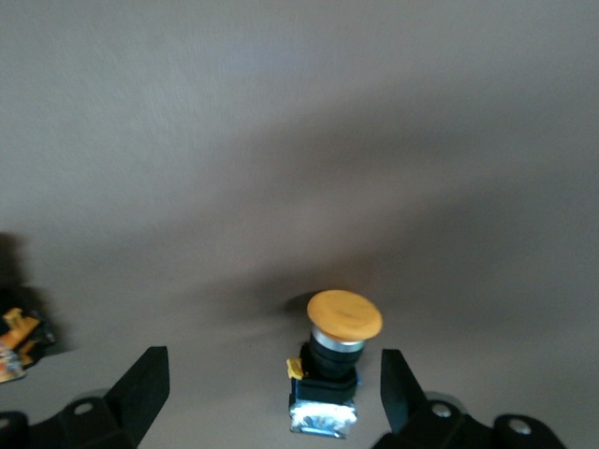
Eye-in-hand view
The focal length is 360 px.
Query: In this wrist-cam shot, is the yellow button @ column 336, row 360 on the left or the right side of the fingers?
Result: Right.
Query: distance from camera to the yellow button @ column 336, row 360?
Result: 18.7cm.
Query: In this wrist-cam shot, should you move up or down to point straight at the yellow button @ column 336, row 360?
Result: Down.
